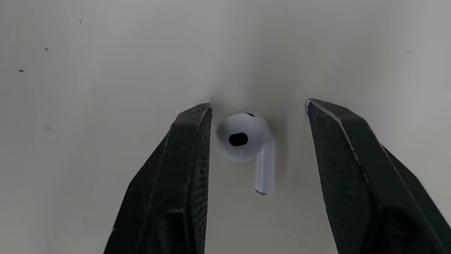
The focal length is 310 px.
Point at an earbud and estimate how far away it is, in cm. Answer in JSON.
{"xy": [245, 135], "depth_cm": 10.1}
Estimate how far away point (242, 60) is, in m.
0.102
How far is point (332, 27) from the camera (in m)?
0.100
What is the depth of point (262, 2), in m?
0.099
